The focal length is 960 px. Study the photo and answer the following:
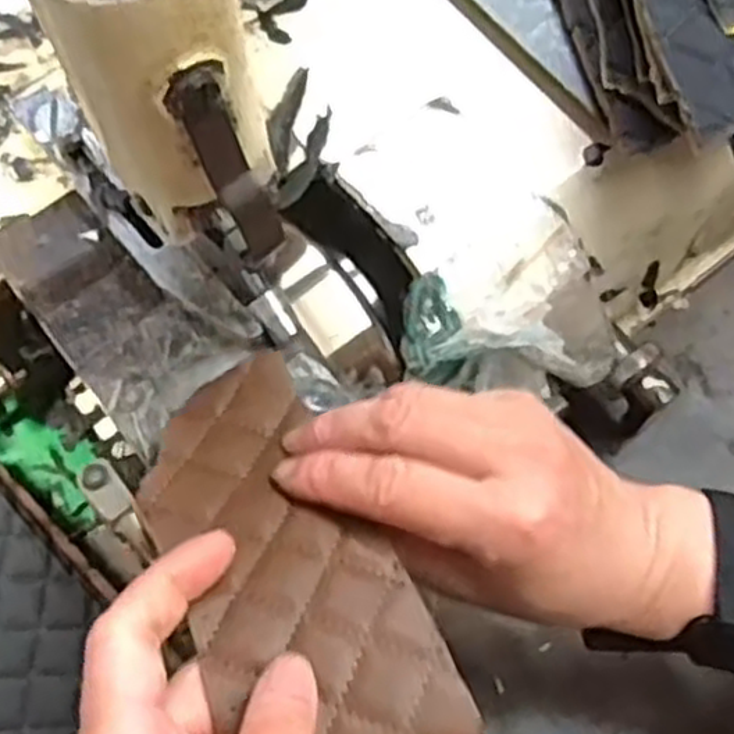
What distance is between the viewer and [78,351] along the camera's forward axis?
1.210 feet

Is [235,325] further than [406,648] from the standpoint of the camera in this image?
Yes

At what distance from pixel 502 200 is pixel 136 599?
20.9 cm

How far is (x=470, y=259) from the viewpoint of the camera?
1.244 feet

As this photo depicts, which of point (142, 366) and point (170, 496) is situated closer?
point (170, 496)

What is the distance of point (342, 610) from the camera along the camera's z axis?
28.9 centimetres

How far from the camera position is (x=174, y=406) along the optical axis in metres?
0.353

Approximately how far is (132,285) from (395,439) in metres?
0.139

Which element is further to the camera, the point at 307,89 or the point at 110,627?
the point at 307,89

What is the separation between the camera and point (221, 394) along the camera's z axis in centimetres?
35.1

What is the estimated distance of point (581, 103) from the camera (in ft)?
1.271

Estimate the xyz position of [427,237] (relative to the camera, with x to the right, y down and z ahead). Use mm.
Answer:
(24, -51, 379)

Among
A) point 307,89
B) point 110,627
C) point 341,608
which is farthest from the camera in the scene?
point 307,89

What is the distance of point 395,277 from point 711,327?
205 millimetres

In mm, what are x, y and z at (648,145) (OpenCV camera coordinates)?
(109, -85, 369)

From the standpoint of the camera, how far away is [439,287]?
0.377m

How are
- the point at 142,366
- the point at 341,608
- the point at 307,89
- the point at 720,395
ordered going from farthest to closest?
the point at 720,395 → the point at 307,89 → the point at 142,366 → the point at 341,608

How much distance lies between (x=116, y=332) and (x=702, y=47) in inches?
9.34

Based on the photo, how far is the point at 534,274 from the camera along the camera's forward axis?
38.2 cm

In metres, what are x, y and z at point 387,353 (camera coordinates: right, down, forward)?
(0.008, -0.005, 0.377)

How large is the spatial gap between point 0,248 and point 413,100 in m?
0.176

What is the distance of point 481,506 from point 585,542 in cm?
3.8

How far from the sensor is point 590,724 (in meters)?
0.443
